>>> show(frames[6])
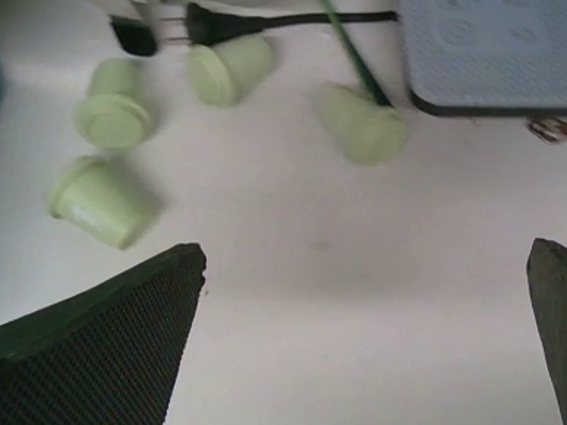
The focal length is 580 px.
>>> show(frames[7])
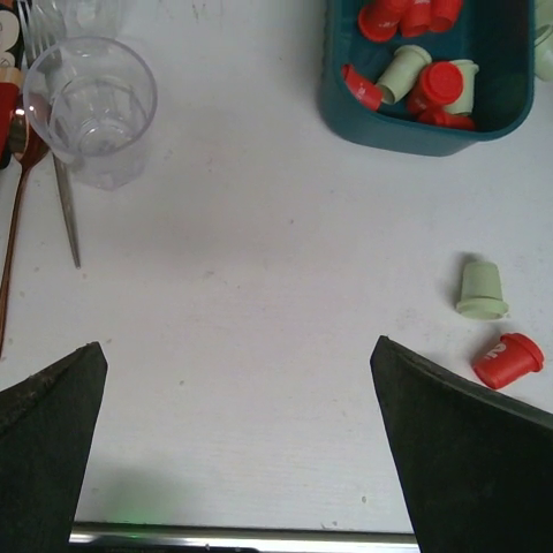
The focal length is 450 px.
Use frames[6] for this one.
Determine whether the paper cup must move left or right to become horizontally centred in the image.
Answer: Right
